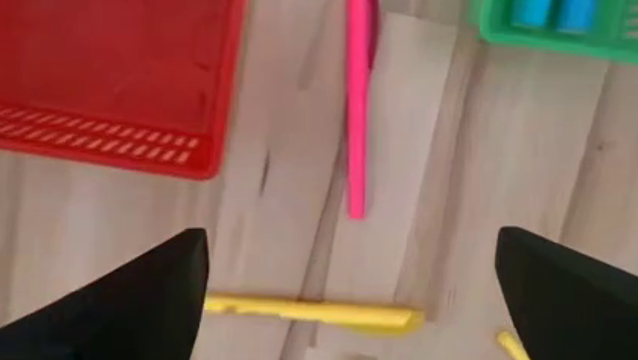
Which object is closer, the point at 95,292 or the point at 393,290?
the point at 95,292

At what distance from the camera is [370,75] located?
276mm

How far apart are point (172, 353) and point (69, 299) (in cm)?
2.2

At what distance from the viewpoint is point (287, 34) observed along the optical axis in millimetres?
269

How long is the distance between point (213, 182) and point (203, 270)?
18.7cm

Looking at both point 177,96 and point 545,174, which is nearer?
point 177,96

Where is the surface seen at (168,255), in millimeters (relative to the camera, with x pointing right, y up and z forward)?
(-27, -14, 89)

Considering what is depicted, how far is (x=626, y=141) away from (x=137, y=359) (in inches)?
12.22

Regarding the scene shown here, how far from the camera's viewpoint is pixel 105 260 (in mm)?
288

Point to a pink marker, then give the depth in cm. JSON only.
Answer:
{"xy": [357, 87], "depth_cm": 26.9}

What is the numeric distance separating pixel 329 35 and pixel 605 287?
8.66 inches

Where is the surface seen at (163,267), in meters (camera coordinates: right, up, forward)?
(-0.026, -0.015, 0.083)

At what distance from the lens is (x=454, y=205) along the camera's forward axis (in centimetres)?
29.6

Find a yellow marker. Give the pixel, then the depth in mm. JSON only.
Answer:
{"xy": [309, 313], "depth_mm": 298}

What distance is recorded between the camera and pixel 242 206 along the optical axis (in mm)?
287

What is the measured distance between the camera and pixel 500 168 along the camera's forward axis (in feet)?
0.961

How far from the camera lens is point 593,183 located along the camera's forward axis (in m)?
0.299

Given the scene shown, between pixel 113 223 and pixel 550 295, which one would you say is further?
pixel 113 223

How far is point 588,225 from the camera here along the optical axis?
304 mm
